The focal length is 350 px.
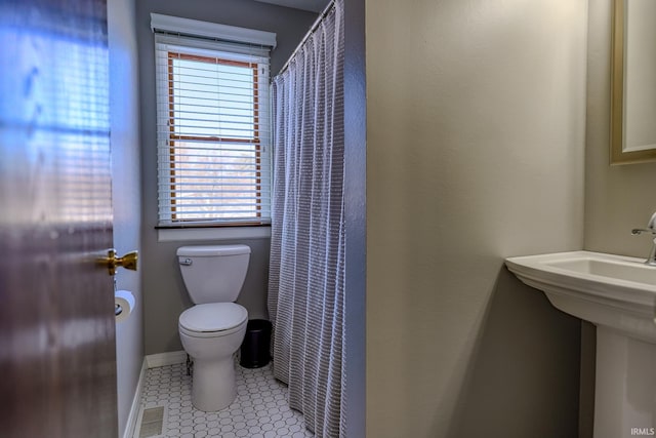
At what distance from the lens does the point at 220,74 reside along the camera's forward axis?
2.44 m

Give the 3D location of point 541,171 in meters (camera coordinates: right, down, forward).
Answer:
(0.80, -0.18, 1.30)

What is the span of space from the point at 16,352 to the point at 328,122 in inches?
54.6

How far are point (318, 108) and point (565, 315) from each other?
1.38 meters

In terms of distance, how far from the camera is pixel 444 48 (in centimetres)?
113

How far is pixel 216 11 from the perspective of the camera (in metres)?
2.40

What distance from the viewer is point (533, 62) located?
1277 mm

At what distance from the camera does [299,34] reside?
2652mm

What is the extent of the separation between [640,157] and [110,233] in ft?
5.48

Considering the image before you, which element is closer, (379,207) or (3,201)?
(3,201)

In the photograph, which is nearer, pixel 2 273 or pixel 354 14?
pixel 2 273

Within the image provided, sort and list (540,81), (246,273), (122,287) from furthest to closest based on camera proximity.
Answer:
(246,273) > (122,287) > (540,81)

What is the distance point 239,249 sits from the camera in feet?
7.63

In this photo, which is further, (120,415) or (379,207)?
(120,415)

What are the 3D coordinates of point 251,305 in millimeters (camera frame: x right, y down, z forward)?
(-562, 634, 2572)

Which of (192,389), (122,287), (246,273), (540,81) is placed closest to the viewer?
(540,81)

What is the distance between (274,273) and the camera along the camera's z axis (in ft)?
7.72

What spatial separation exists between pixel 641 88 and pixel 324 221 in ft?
4.17

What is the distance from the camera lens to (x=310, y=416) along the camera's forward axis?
1.71 meters

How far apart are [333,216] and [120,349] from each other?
3.49 ft

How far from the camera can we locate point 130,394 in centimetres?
171

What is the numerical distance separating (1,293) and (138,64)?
2.33 meters

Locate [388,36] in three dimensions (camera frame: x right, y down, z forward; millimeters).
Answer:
(184, -551, 1055)
